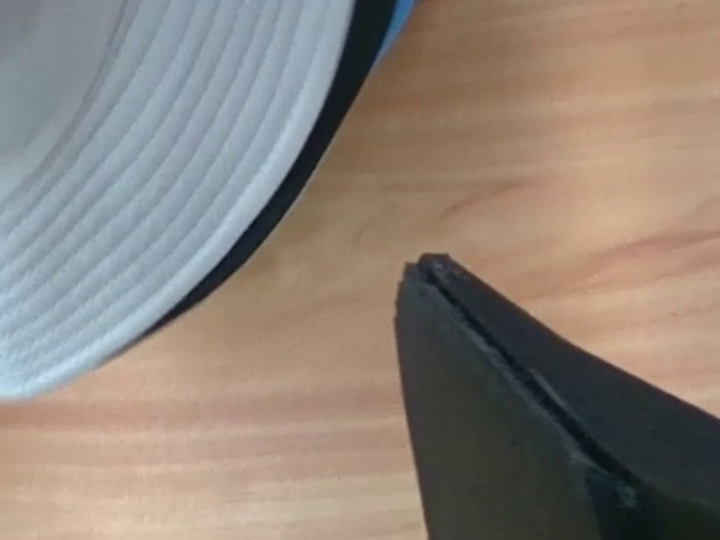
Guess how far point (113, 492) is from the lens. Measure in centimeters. Approx. 38.7 cm.
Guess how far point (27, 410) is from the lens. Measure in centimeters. Approx. 39.4 cm.
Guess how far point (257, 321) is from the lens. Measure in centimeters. Approx. 37.9 cm.
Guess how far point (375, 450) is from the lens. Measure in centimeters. Approx. 37.1 cm.
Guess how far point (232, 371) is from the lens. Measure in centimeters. Approx. 38.0 cm.
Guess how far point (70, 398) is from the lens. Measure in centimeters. Approx. 39.0 cm.
